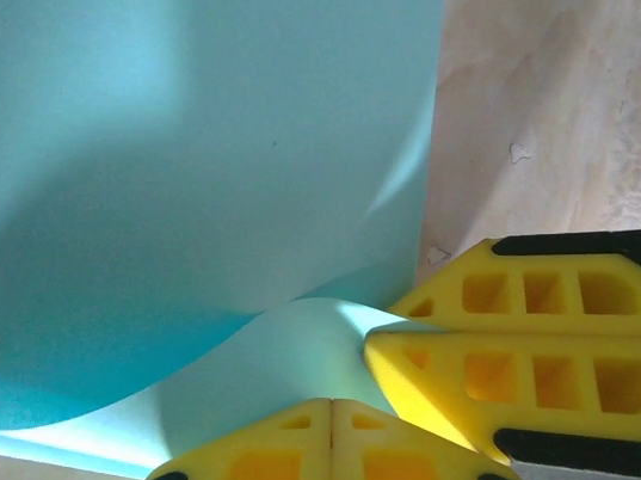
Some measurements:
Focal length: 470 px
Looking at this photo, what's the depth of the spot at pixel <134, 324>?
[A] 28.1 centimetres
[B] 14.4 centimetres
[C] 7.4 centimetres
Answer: C
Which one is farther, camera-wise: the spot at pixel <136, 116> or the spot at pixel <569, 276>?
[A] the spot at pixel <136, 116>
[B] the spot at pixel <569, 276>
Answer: B
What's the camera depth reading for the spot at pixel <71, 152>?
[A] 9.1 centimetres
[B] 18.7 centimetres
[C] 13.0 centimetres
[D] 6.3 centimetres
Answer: D
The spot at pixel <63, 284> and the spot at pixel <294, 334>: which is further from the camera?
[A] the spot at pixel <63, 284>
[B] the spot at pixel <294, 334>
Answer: B
